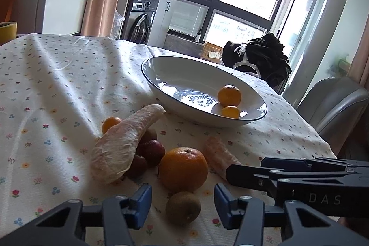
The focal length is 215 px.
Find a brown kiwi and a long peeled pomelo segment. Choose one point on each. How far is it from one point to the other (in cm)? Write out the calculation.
Brown kiwi: pixel (184, 207), depth ~ 15.3 cm
Long peeled pomelo segment: pixel (126, 143), depth ~ 16.6 cm
Gap in the image plane ~ 6.5 cm
Depth gap = 16.6 - 15.3 = 1.3 cm
Straight-line distance = sqrt(gap in the image plane**2 + depth gap**2) = sqrt(6.5**2 + 1.3**2) = 6.6 cm
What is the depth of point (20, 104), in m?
0.20
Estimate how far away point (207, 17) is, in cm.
250.7
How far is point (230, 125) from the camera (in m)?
0.27
